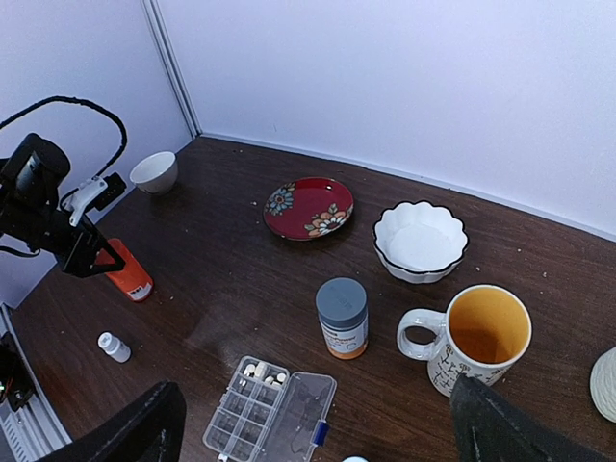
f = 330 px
For a person standing where the camera is and facing the same way, which hand, right or left, is farther from the white bowl near (420, 240)?
A. right
B. left
Answer: B.
If I pad the canvas so the white bowl near (420, 240) ends up centred, which side needs no padding, left or right?
A. right
B. left
Answer: B.
